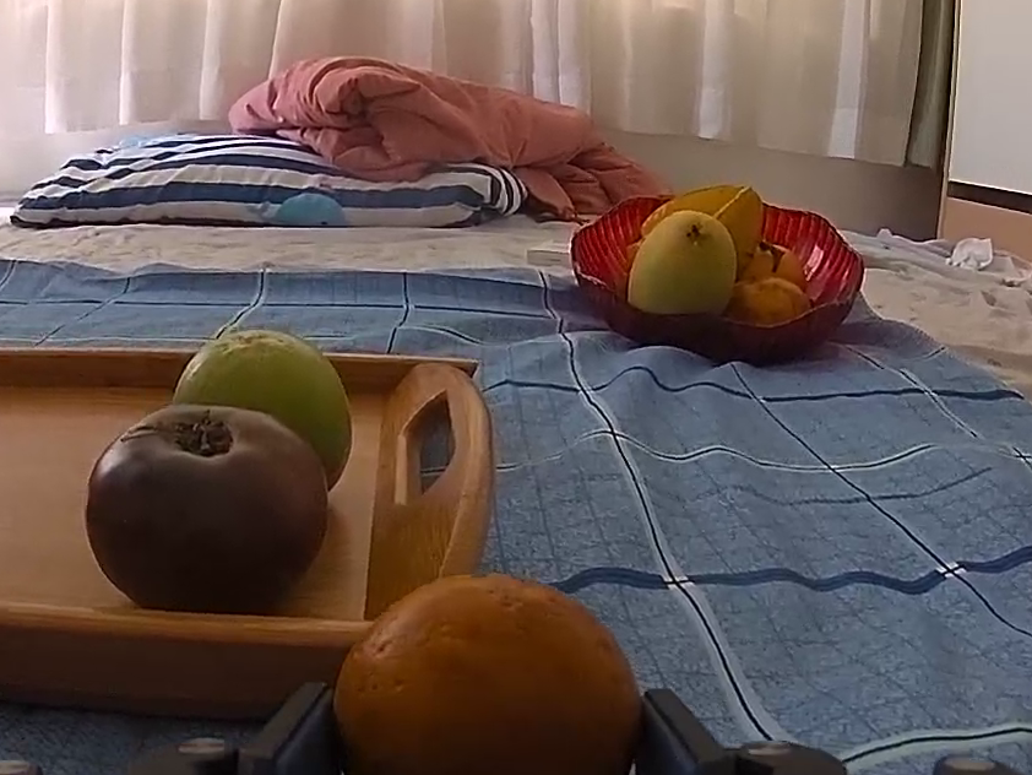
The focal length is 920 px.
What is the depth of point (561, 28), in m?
1.573
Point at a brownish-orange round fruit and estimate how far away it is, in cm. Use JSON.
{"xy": [488, 714], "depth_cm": 11.8}
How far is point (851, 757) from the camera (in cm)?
17.9
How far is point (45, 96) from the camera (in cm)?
153.5
